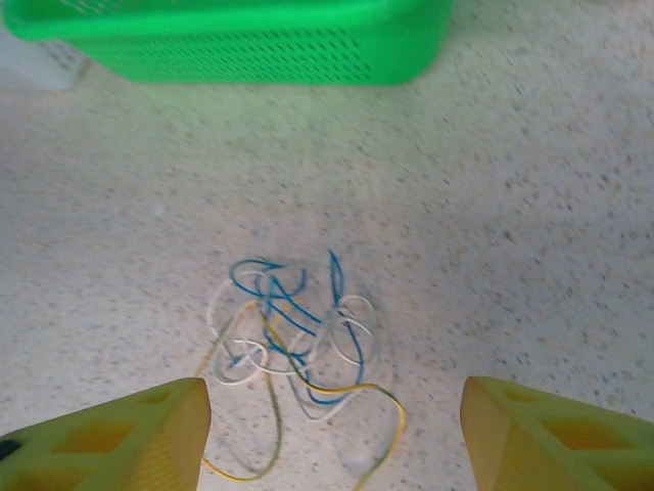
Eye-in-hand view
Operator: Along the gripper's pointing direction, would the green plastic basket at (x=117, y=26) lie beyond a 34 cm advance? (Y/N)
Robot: N.
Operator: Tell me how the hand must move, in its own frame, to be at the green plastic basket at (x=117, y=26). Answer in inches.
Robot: 5.3 left / 3.5 up / 8.4 forward
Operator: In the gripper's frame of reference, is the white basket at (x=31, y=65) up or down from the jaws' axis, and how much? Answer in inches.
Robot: 2.5 up
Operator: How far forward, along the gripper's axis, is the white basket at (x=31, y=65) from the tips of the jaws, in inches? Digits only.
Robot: 13.4
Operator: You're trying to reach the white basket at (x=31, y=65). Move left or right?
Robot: left
